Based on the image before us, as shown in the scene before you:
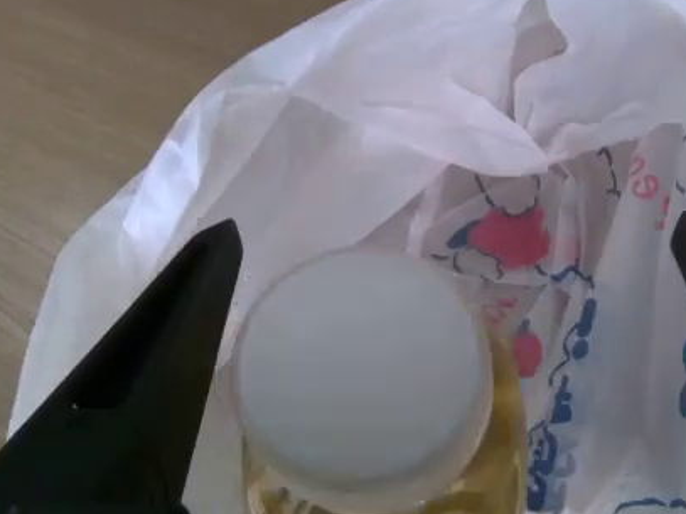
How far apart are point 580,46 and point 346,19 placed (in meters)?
0.107

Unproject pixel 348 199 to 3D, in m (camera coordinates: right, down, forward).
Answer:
(0.003, -0.028, 0.267)

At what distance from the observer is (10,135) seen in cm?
38.4

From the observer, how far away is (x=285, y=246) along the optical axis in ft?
0.834

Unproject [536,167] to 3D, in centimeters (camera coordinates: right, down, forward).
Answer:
(9.8, -4.5, 26.5)

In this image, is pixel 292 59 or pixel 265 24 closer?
pixel 292 59

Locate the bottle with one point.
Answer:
(363,381)

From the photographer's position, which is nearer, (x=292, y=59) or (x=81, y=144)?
(x=292, y=59)

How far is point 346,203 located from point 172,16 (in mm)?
257

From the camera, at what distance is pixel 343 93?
9.77 inches

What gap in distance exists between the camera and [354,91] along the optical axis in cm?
25.0

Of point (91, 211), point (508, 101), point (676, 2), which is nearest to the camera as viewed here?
point (676, 2)

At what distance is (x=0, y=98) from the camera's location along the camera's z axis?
40.4 centimetres

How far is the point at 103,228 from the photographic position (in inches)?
9.06

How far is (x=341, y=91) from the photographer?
0.247m

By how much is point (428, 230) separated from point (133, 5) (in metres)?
0.317

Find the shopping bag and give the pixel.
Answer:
[430, 78]

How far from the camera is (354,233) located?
0.267 meters

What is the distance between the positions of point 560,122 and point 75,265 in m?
0.220
